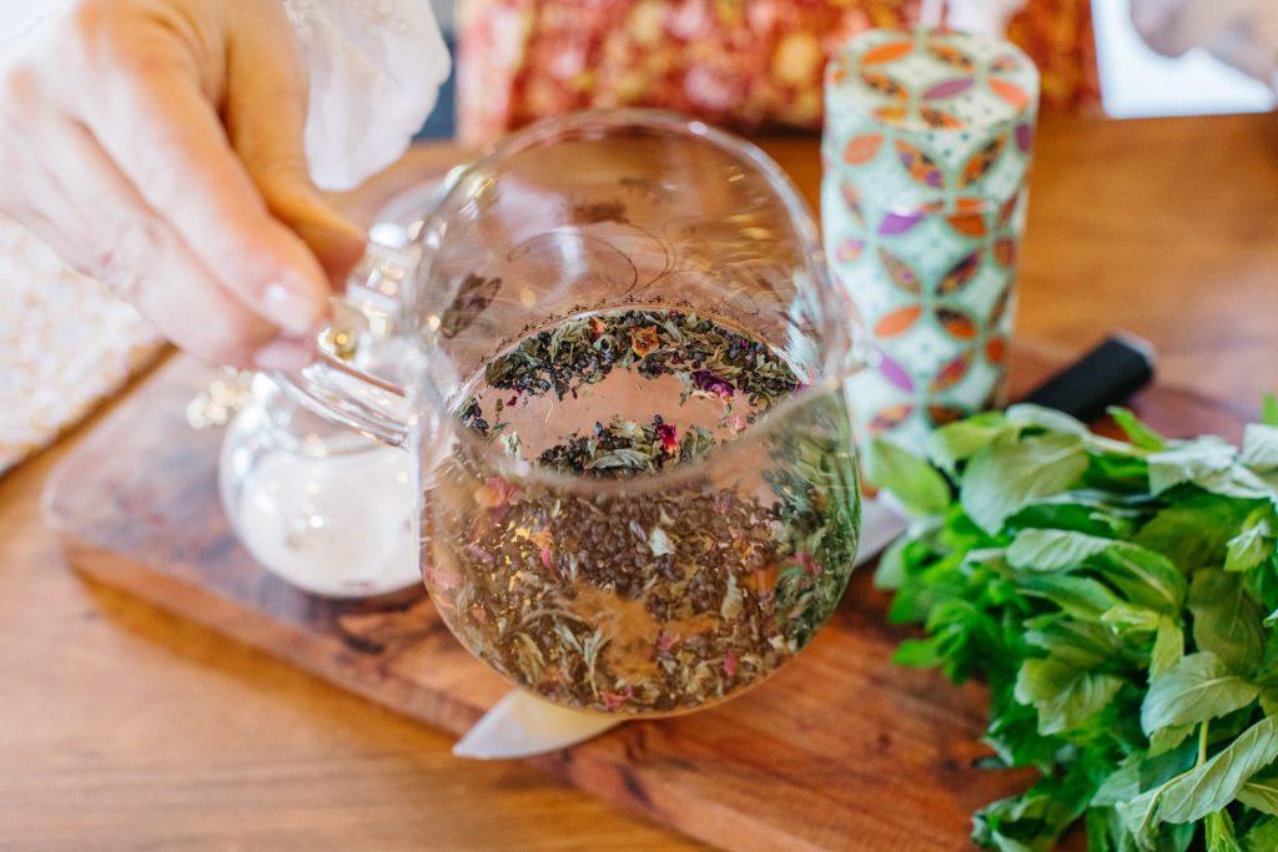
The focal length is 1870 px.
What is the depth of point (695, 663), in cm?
46.9
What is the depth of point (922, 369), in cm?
65.1
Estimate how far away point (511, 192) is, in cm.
52.1
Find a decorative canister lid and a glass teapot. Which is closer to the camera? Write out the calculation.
Decorative canister lid: at (930, 115), depth: about 60.4 cm
Glass teapot: at (613, 412), depth: about 47.7 cm
Depths: 47.7 < 60.4
Closer: glass teapot
